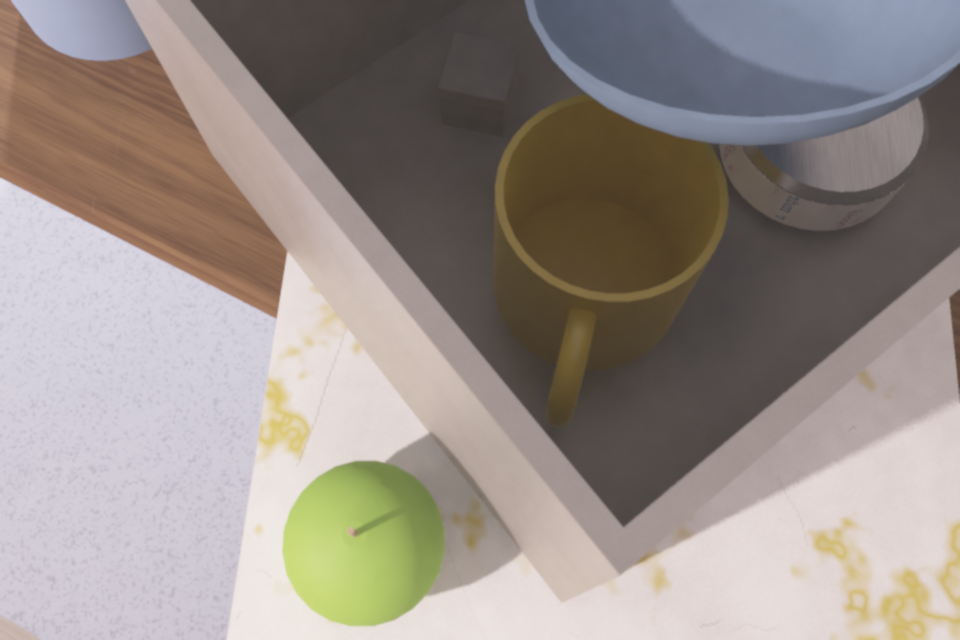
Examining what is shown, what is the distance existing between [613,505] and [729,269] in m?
0.120

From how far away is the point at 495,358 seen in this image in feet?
1.307

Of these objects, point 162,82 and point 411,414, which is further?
point 162,82

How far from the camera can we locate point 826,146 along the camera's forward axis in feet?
1.287

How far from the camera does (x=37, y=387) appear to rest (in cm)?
133.8

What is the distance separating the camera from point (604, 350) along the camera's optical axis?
36.9 centimetres

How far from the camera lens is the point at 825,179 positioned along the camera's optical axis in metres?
0.387

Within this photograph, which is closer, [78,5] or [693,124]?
[693,124]

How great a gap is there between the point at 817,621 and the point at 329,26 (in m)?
0.324

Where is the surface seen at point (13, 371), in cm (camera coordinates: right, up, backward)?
(-68.8, -7.6, -134.7)

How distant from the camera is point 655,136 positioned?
356 millimetres

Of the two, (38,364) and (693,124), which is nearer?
(693,124)

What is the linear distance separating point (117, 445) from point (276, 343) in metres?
1.016

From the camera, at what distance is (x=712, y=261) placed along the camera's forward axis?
0.413 m

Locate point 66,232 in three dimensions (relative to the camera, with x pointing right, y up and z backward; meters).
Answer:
(-0.643, 0.136, -1.420)

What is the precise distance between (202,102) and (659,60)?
172 millimetres

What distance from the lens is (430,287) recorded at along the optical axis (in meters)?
0.410
